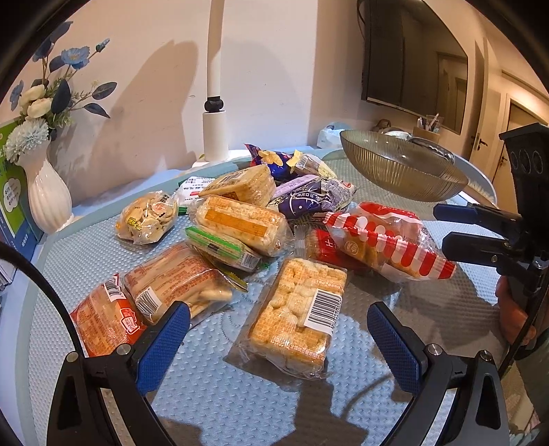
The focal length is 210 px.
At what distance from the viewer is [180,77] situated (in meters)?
0.326

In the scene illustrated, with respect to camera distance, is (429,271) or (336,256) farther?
(336,256)

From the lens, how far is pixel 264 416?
0.089 meters

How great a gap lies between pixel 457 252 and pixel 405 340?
3.21 inches

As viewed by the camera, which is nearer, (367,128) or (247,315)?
(247,315)

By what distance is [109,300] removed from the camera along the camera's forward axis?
0.365 feet

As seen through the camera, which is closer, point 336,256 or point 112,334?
point 112,334

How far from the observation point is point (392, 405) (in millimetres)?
86

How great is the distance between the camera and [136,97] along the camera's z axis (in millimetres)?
304

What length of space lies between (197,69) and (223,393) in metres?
0.503

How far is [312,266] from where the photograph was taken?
15.3 centimetres

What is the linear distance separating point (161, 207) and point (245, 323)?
154 mm

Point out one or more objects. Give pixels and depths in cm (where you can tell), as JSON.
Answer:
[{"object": "white ribbed vase", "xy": [49, 198]}, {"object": "blue textured mat", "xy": [84, 247]}, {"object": "barcoded rice-cracker pack", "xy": [298, 316], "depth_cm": 11.8}, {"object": "orange-red pack", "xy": [104, 316], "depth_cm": 10.2}, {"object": "white lamp post", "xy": [215, 133], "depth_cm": 36.9}]

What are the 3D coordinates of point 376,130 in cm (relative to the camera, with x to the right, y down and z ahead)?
(34.2, -31.9, 61.3)

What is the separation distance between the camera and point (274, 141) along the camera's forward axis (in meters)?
0.516

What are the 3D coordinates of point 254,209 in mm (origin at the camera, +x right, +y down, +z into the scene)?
(-17, -11, 179)

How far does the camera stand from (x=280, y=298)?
130 millimetres

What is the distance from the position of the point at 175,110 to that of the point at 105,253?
0.318 m
